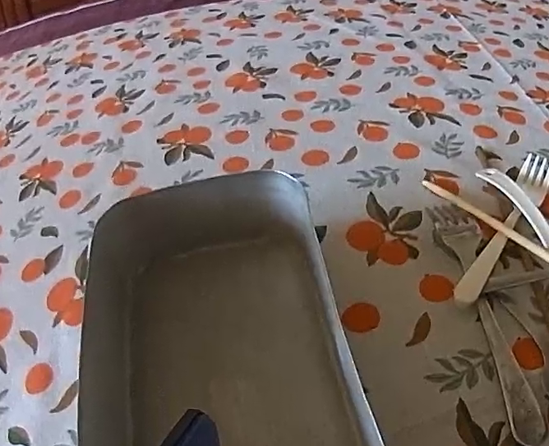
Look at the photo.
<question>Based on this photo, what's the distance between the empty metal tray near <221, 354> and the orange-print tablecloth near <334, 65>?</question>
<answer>33.9 cm</answer>
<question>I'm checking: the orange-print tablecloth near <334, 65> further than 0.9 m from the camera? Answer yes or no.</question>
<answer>no</answer>
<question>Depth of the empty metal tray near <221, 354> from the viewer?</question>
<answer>26.7 cm</answer>
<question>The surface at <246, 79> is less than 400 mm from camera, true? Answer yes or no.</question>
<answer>no</answer>
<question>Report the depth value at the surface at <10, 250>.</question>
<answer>35.8 cm</answer>
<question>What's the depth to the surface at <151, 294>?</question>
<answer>30.3 cm</answer>
